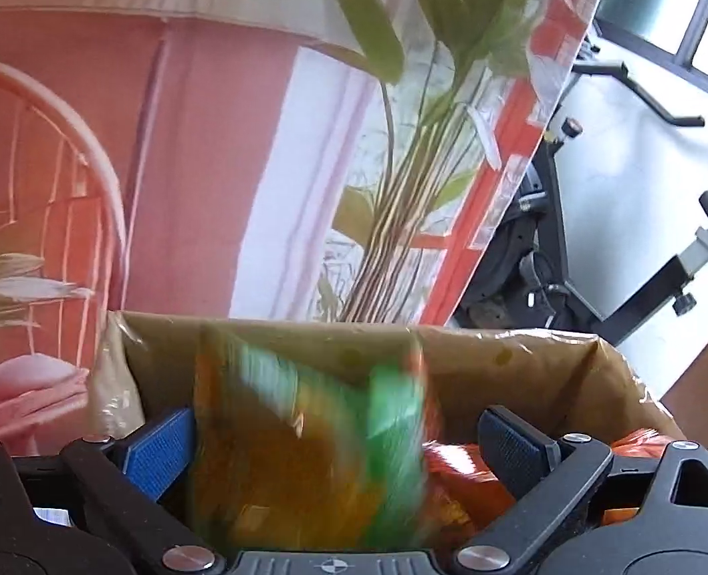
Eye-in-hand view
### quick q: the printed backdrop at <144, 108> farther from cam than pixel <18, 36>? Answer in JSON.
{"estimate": true}

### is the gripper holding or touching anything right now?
there's a blurry orange and green packet between its open fingers, but it doesn't look like it's gripped.

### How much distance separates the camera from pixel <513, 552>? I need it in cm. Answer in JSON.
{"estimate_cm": 6.1}

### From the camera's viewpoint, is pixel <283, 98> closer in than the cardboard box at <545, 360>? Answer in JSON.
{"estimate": false}

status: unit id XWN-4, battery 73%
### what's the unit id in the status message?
the unit id is XWN-4.

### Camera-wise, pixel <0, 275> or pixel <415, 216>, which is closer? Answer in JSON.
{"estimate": "pixel <0, 275>"}

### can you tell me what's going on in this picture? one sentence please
a gripper is over an open brown box with shiny packets in it, with a printed backdrop of plants and a chair behind and some dark gym-like equipment off to the right.

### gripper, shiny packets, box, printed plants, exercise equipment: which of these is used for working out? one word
equipment

